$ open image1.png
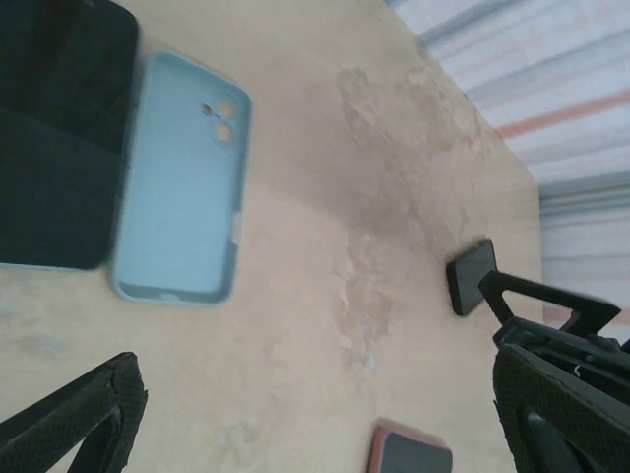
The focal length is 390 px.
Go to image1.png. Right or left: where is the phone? Right
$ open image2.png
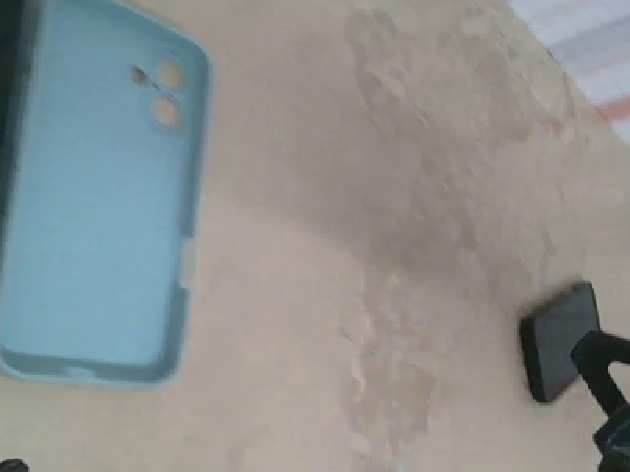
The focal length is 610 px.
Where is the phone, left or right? Right
